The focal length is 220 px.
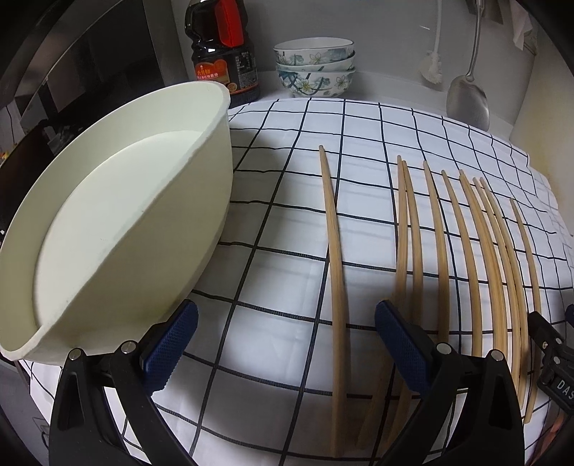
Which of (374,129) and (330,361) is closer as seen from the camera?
(330,361)

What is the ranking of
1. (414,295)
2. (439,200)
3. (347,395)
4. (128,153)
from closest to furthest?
(347,395) < (414,295) < (439,200) < (128,153)

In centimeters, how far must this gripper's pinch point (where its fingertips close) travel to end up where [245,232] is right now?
5.3

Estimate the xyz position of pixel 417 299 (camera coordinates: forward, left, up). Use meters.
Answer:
(0.113, -0.079, -0.036)

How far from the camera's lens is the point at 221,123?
3.62 inches

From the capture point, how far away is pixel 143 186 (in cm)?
15.7

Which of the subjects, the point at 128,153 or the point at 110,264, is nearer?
the point at 110,264

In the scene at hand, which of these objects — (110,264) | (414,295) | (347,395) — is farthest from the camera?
(414,295)

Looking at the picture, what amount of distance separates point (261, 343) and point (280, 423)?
0.05 metres

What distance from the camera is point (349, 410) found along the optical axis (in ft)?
0.28

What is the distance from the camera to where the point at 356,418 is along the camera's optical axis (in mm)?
81

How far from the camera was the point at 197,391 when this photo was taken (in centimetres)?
9.1

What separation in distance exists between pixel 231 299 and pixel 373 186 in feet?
0.46

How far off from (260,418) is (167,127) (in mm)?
286

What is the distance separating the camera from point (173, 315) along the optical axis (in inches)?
3.36

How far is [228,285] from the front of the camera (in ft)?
0.42

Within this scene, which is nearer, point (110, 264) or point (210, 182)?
point (110, 264)

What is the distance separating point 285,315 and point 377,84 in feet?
1.32

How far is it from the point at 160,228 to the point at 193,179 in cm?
2.3

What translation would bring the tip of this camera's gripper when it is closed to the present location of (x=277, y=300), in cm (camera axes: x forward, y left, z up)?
(-0.9, 0.5, 0.0)

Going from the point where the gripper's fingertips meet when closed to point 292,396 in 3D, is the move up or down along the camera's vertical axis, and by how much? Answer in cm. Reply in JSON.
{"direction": "down", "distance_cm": 4.4}

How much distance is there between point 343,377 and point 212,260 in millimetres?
106

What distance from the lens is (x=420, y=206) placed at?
15.5cm

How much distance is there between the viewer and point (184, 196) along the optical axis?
77 mm

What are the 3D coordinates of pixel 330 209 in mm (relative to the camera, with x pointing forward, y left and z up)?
(157, -32, 22)

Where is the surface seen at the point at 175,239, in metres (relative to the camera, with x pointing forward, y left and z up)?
(0.082, 0.046, 0.000)

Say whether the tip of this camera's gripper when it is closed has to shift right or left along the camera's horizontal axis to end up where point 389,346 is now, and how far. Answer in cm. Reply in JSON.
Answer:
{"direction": "right", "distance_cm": 4.7}
